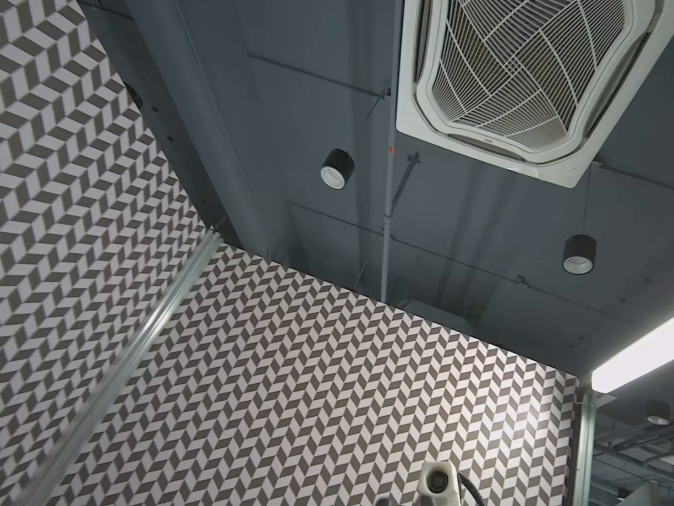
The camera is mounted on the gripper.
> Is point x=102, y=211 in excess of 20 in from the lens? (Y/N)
Y.
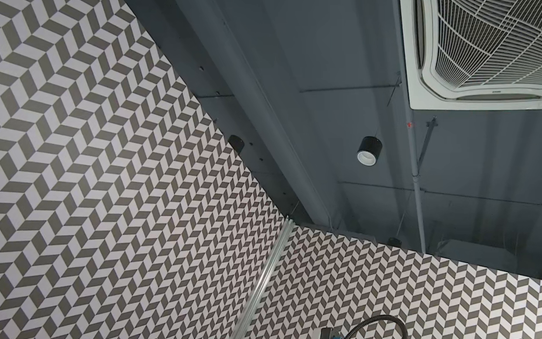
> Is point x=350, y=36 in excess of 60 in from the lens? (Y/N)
Y.
